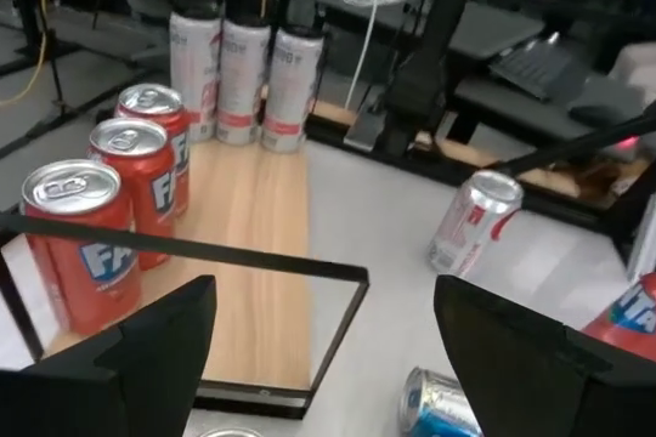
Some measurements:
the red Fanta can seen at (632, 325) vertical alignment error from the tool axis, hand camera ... down: 6 inches
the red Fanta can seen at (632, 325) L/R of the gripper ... right
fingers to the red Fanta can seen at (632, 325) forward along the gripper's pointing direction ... 9 inches
